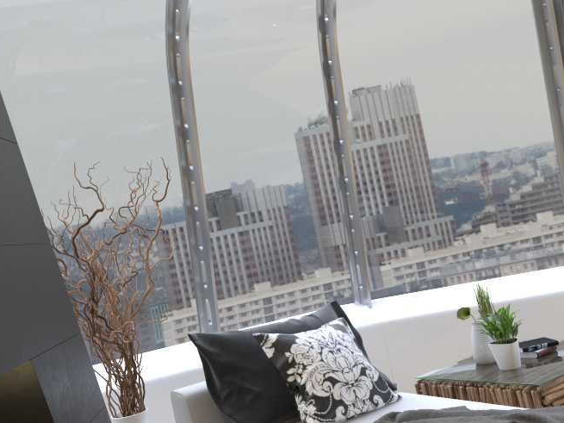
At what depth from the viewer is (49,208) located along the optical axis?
514cm

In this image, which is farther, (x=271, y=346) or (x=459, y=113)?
(x=459, y=113)

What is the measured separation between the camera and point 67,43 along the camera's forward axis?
4923mm

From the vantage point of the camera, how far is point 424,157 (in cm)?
585

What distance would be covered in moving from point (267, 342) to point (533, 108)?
292 centimetres

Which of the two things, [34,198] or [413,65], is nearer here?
[34,198]

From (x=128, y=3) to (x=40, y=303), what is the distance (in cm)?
252

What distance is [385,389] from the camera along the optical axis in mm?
3958

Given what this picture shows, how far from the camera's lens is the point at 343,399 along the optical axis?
3779 mm

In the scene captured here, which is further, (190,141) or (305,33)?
(305,33)

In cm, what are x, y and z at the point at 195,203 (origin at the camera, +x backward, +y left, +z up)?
(-548, 62, 6)

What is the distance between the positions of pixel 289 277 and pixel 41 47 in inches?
98.8

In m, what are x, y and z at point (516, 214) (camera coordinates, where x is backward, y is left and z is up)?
(-5.89, -1.77, -0.02)

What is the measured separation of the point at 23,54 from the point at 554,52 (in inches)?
139

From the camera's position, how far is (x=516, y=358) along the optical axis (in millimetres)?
4336

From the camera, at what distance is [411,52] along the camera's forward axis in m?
5.64

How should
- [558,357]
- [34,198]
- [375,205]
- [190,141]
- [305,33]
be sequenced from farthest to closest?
[375,205] > [305,33] > [190,141] > [558,357] > [34,198]

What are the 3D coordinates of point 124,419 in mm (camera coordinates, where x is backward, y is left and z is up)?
(-4329, 905, -1198)

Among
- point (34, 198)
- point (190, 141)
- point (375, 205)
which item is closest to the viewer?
point (34, 198)

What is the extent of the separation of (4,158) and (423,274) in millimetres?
3913

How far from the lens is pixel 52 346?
10.2 feet

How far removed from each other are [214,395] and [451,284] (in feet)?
8.97

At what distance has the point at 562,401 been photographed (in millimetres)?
3965
